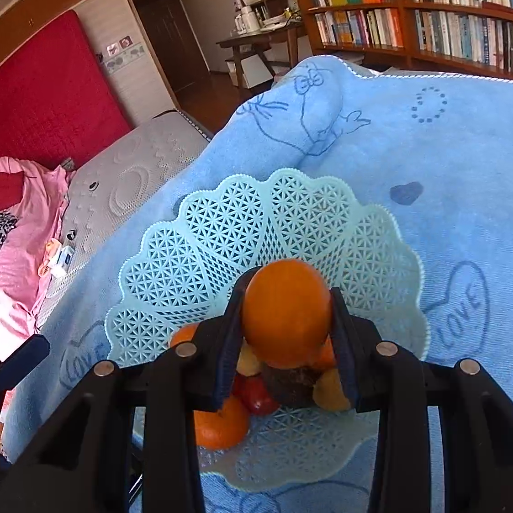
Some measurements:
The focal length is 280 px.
Prompt: If this photo were converted to a disparity image with closer points shown lighter, which would be darker, the small orange at (325, 361) or the orange fruit at (287, 303)?
Response: the small orange

Prompt: Pulled directly away from the camera, would the small orange at (325, 361) lead the way ahead of the orange fruit at (287, 303)?
Response: yes

